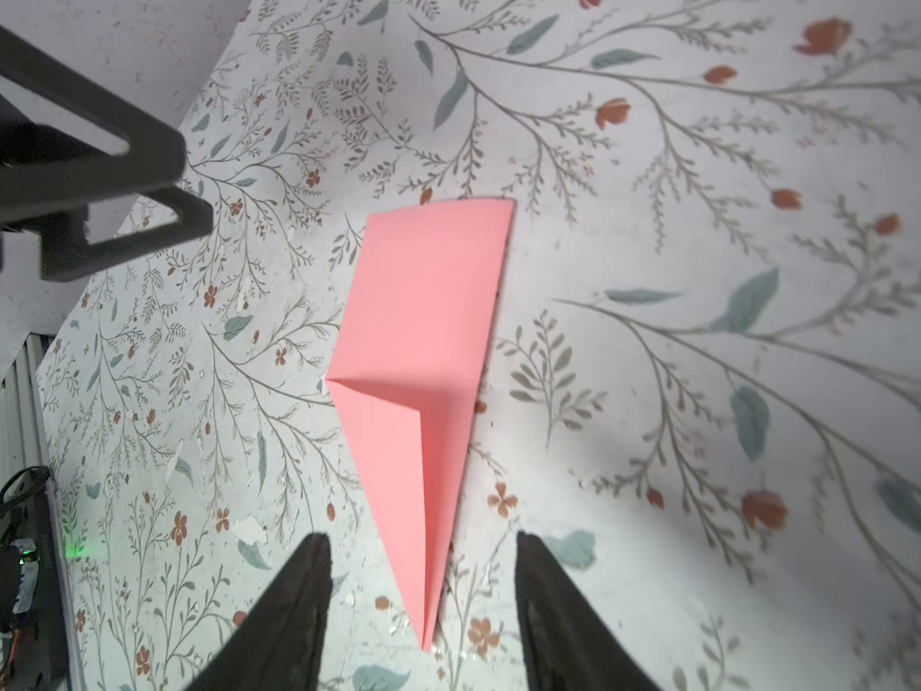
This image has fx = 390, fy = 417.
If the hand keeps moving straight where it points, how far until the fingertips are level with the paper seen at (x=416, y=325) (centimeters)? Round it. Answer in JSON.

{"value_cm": 13}

